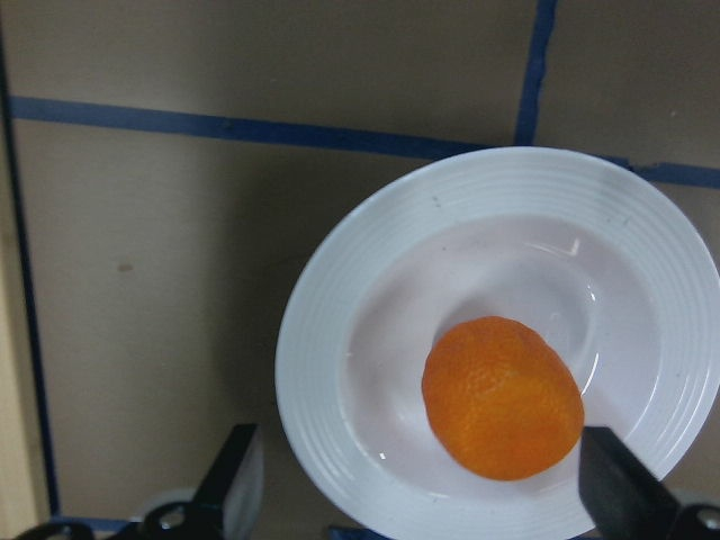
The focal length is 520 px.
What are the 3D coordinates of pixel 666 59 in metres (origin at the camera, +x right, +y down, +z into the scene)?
(0.141, -0.099, 0.243)

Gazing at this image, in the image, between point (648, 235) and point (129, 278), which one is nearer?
point (648, 235)

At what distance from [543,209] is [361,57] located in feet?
0.350

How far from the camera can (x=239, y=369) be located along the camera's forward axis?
28.2cm

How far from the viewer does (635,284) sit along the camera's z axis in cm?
25.1

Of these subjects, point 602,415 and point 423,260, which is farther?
point 602,415

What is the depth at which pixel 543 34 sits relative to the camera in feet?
0.775

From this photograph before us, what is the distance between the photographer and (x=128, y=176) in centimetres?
24.6

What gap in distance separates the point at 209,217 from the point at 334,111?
79mm

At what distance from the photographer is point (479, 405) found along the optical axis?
21.9 cm

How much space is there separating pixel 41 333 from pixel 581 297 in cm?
28.0

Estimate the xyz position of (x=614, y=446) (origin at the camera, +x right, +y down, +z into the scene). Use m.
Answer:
(0.064, 0.046, 0.134)

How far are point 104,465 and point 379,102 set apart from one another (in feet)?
0.826

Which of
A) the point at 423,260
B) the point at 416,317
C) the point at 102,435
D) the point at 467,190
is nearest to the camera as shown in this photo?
the point at 467,190

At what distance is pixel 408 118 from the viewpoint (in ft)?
0.803

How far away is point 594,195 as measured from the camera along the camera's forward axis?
23.0cm

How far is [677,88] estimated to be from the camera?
248 millimetres

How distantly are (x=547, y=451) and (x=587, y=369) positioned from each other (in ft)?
0.252

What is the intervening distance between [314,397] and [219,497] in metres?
0.143

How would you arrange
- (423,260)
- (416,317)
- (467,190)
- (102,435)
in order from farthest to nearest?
(102,435) → (416,317) → (423,260) → (467,190)

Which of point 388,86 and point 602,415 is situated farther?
point 602,415

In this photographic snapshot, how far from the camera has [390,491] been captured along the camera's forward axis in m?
0.281

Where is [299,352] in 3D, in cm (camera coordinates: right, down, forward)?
(-3.1, 3.9, 24.4)
